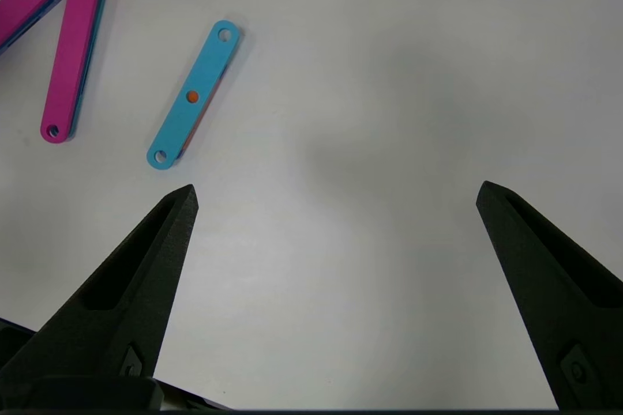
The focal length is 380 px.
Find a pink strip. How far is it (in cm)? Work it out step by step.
Location: (78, 21)
Endpoints: (53, 66), (82, 73)
Size in the image = √((82 − 53)² + (73 − 66)²) = 30 px
Physical size ≈ 2.2 cm
Depth = focal length × physical size ÷ size in the image = 380 × 2.2 ÷ 30 = 27.9 cm
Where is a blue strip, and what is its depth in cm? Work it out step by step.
Location: (217, 52)
Endpoints: (181, 89), (206, 102)
Size in the image = √((206 − 181)² + (102 − 89)²) = 28 px
Physical size ≈ 2.0 cm
Depth = focal length × physical size ÷ size in the image = 380 × 2.0 ÷ 28 = 27.1 cm
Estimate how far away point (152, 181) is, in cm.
29.3
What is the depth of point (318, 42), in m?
0.281
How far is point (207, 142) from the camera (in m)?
0.289
